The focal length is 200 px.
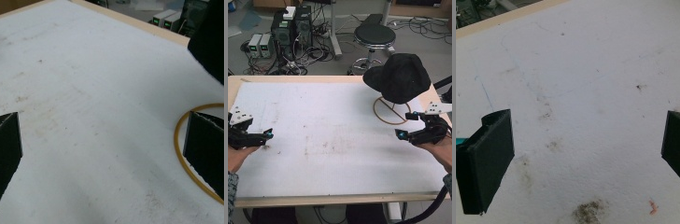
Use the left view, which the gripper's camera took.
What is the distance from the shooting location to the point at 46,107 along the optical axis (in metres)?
0.309

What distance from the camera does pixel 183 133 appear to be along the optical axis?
0.284 m

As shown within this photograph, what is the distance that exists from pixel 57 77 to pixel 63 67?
0.031m

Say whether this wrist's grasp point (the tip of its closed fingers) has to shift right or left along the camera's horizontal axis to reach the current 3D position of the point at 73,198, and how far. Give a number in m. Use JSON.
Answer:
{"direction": "left", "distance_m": 0.034}

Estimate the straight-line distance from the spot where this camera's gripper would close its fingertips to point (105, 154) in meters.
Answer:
0.151

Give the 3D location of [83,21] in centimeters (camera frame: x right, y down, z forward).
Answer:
(-7.6, -23.9, 53.0)

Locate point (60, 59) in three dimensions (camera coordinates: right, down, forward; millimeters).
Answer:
(-107, -109, 406)

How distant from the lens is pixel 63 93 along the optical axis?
0.333m

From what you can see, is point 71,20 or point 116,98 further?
point 71,20

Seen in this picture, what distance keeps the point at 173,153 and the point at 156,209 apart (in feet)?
0.243

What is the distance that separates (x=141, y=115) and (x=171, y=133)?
0.157 ft

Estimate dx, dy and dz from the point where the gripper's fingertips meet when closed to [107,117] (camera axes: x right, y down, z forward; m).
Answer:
(0.000, 0.002, 0.185)

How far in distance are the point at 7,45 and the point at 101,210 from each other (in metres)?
0.428

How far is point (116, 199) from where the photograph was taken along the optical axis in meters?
0.220

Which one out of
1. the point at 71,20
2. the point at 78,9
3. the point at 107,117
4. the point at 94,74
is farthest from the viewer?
the point at 78,9

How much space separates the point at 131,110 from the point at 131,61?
13.2 centimetres

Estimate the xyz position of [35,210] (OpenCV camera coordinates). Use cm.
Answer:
(-8.0, 10.5, 20.5)

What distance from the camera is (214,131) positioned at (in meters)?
0.088

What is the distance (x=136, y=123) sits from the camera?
0.293m

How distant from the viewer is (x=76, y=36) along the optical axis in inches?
18.58

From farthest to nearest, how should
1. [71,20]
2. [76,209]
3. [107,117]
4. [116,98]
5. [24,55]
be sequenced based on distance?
[71,20], [24,55], [116,98], [107,117], [76,209]

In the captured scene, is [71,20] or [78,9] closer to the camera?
[71,20]

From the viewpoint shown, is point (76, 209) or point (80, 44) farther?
point (80, 44)

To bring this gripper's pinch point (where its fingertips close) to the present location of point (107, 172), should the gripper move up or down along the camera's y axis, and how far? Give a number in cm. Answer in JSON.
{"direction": "down", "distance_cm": 6.4}

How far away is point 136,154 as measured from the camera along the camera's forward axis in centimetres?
25.9

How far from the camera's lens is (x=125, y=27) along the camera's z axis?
503 mm

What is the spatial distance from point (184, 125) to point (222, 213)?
11.2 cm
